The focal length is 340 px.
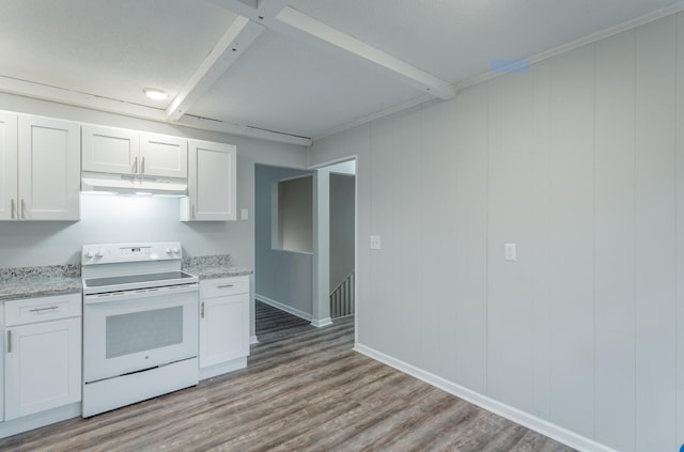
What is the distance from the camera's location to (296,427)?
2277mm

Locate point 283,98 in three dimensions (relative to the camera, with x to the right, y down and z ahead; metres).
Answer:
(-0.50, -1.10, 2.91)

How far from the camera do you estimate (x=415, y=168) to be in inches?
119

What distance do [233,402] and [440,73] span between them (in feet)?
9.62

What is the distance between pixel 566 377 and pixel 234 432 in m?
2.16

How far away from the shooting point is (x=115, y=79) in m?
2.53

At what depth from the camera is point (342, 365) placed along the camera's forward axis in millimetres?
3250

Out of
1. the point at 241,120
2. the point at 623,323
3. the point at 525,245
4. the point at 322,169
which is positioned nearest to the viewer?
the point at 623,323

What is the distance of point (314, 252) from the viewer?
4523mm

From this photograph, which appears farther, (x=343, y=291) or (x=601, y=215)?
(x=343, y=291)

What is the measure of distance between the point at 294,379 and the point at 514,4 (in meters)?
3.05

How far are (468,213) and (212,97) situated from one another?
2.32m

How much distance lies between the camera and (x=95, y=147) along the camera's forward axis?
271 cm

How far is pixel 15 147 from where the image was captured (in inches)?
94.1

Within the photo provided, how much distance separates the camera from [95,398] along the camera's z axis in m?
2.43

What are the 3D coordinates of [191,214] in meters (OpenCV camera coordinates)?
(-1.43, -0.11, 3.21)

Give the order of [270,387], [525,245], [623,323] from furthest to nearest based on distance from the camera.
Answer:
[270,387]
[525,245]
[623,323]

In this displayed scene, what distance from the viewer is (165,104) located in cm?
306

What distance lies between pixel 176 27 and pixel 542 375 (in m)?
3.07

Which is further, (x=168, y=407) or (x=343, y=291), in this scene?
(x=343, y=291)

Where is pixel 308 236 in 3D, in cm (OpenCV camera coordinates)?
(-50, 16, 501)

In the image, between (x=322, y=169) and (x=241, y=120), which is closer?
(x=241, y=120)

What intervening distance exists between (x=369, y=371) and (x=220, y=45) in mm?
2852
